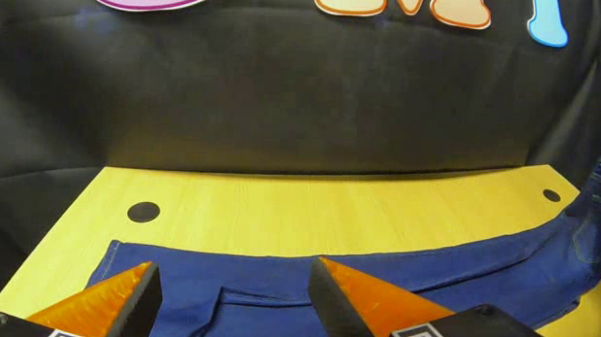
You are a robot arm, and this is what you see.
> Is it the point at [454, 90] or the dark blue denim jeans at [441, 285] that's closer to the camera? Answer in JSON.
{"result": "dark blue denim jeans at [441, 285]"}
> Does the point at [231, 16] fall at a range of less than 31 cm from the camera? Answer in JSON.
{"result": false}
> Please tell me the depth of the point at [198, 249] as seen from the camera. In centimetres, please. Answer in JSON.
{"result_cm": 43.0}
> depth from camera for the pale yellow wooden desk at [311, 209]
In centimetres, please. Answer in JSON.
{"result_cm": 54.3}
